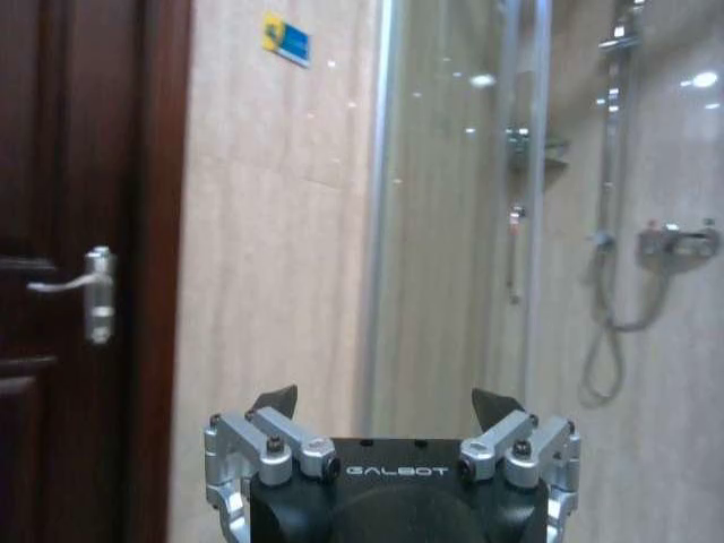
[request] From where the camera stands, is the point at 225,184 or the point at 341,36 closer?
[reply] the point at 225,184
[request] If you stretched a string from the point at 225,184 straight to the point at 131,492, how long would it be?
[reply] 50.4cm
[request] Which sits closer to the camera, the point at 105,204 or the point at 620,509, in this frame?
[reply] the point at 105,204
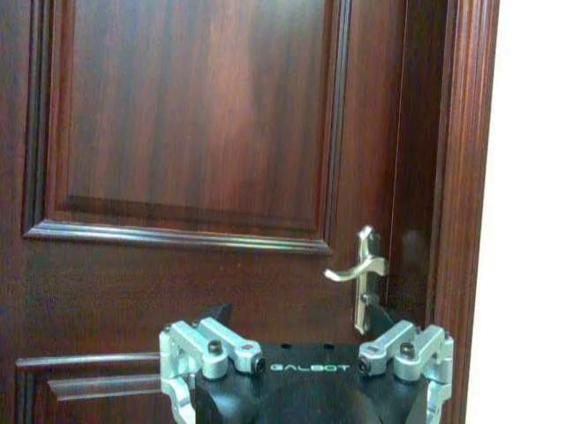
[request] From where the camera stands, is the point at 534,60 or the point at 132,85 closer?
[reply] the point at 132,85
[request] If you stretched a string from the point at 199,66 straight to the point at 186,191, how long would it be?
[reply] 14.1cm
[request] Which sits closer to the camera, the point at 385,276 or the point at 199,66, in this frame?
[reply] the point at 199,66
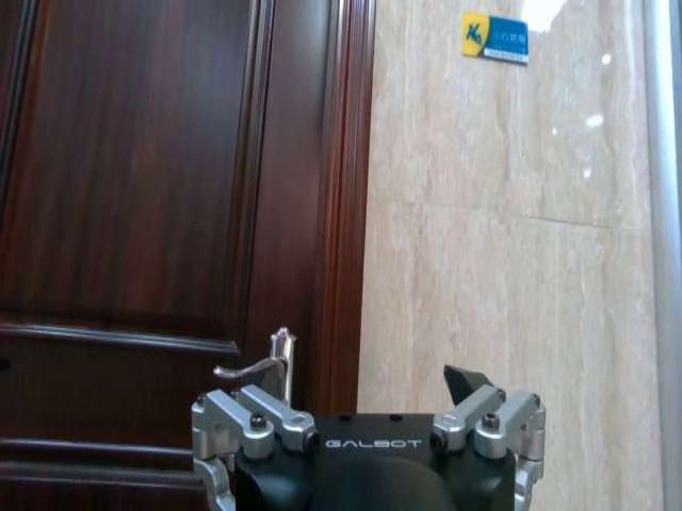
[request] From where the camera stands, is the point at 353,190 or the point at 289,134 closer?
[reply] the point at 353,190
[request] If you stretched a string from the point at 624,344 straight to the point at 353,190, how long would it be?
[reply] 48.7cm
